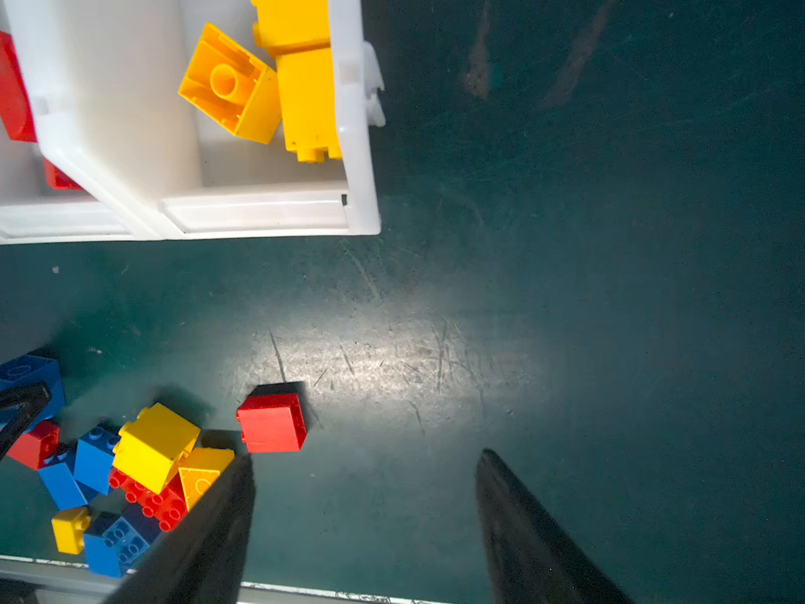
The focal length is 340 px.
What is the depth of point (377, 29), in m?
0.175
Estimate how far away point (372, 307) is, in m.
0.210
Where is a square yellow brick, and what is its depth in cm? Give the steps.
Position in the image: (158, 439)
Endpoints: (123, 426), (179, 462)
Span in the image = √((179 − 123)² + (462 − 426)²) = 67 px
True span ≈ 4.4 cm
Distance = focal length × true span / span in the image = 340 × 4.4 / 67 = 22.3 cm
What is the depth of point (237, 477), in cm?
8.5
